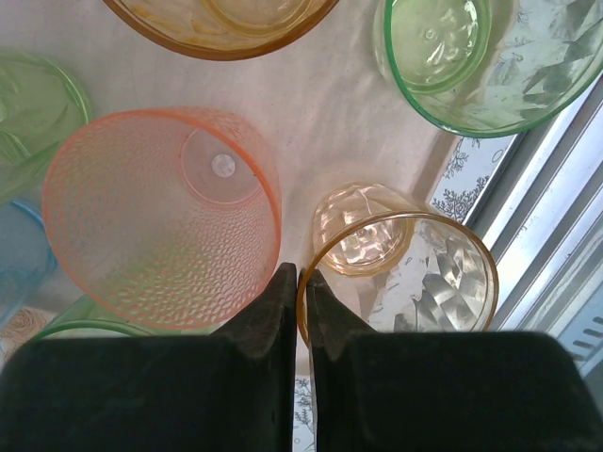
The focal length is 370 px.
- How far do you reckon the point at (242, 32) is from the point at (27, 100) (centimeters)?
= 11.6
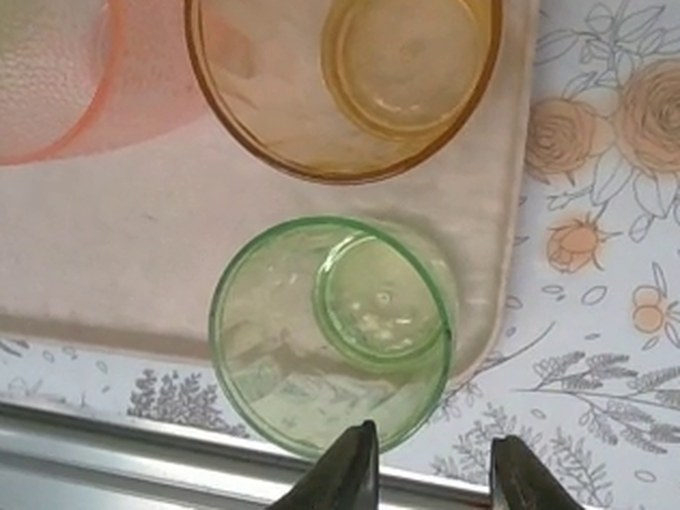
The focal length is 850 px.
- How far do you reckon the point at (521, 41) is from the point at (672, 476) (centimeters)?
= 16.9
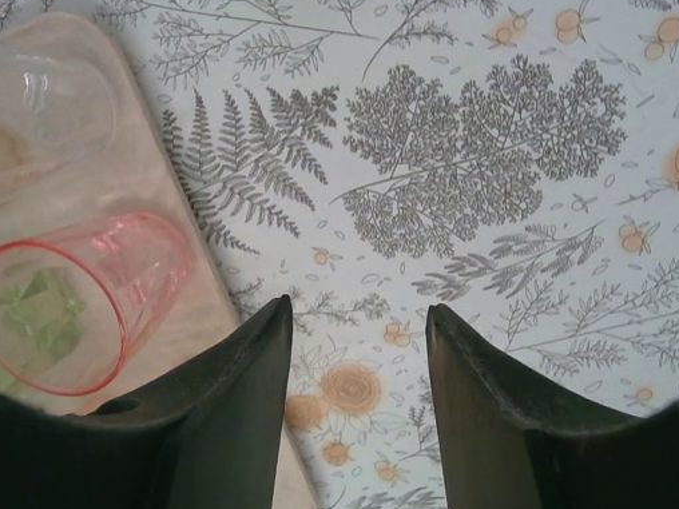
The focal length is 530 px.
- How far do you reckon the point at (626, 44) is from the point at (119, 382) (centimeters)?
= 38.0
